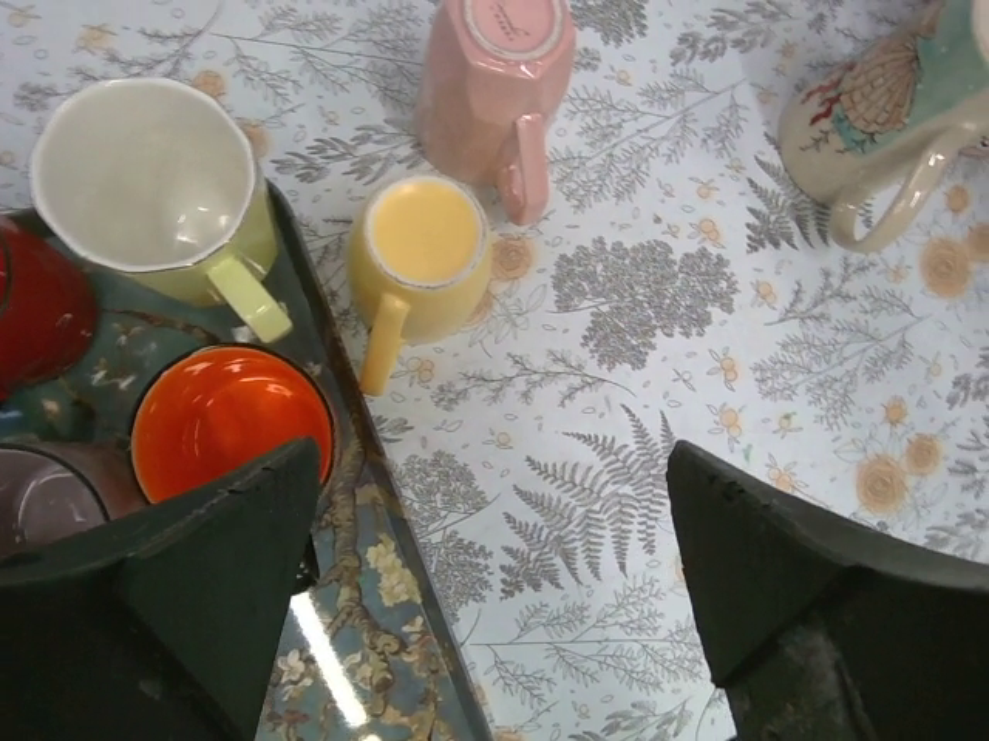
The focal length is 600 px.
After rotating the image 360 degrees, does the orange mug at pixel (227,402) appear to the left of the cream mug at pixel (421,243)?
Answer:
yes
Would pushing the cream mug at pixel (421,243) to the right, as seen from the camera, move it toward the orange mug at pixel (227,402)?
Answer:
no
